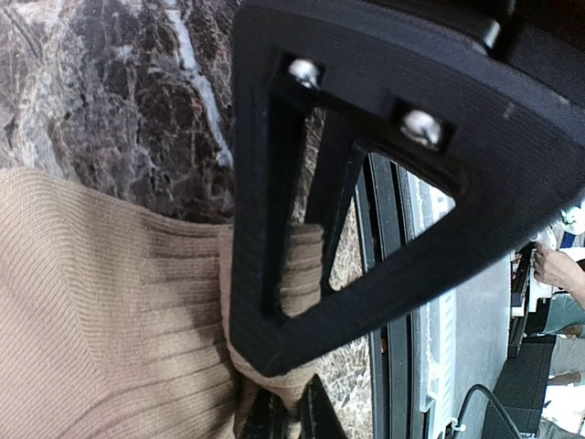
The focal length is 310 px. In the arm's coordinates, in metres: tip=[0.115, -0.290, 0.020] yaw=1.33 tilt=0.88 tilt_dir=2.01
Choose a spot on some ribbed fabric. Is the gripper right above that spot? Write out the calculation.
Ribbed fabric: pixel (114, 351)
Spot straight below the gripper: (272, 378)
Offset right in the picture ≈ -0.052 m
Offset up in the picture ≈ 0.019 m
Picture right, in the arm's axes = (cos(yaw), sin(yaw)) = (cos(1.33), sin(1.33)) = (0.238, 0.971)
Picture up, in the arm's axes = (-sin(yaw), cos(yaw)) = (-0.971, 0.238)
Move = offset right × picture right + offset up × picture up = -0.052 × (0.238, 0.971) + 0.019 × (-0.971, 0.238) = (-0.031, -0.046) m
Goal = tip + move = (0.115, -0.290) + (-0.031, -0.046) = (0.084, -0.336) m
Distance to move = √((-0.031)² + (-0.046)²) = 0.055 m
Lined up (within 0.02 m)? 0.055 ≥ 0.02, so no
